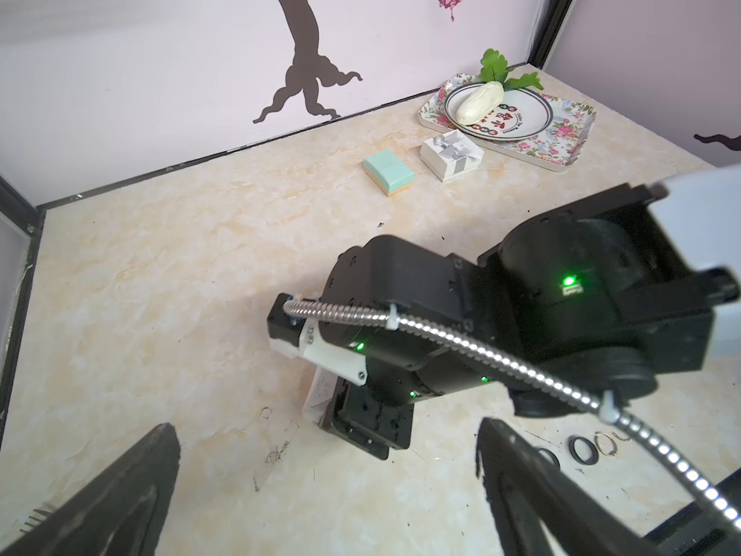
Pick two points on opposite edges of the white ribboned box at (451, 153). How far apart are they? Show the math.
Real span: about 7.5 cm
Edge pixels: (444, 133), (459, 175)
Span in the image = sqrt((459 - 444)^2 + (175 - 133)^2) = 45 px
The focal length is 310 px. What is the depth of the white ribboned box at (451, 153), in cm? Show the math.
Distance = focal length * real span / span in the image = 310 * 7.5 / 45 = 51.7 cm
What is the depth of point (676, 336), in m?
0.12
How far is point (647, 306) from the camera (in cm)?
12.3
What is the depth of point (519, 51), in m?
0.77
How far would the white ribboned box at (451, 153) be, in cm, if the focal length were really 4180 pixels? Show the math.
Distance = focal length * real span / span in the image = 4180 * 7.5 / 45 = 696.7 cm
